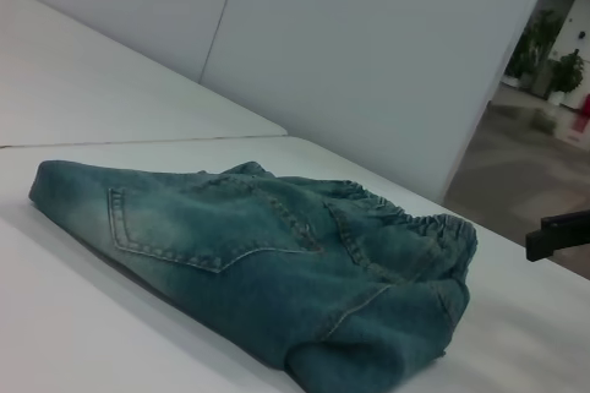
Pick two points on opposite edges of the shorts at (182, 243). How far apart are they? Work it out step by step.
Real span ~ 29.4 cm
Edges: (30, 192), (452, 335)
Span in pixels = sqrt((452 - 30)**2 + (335 - 192)**2) = 446 px
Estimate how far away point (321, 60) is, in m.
1.00
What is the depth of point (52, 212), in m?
0.49
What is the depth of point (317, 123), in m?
1.01
